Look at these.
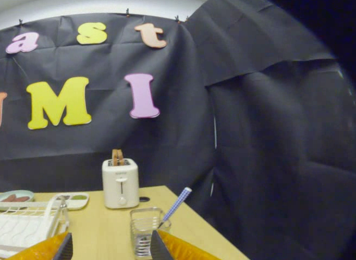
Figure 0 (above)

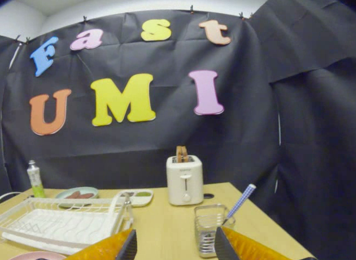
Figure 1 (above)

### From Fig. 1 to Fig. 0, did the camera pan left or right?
right

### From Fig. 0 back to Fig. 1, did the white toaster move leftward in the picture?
no

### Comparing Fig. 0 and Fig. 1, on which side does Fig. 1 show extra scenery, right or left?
left

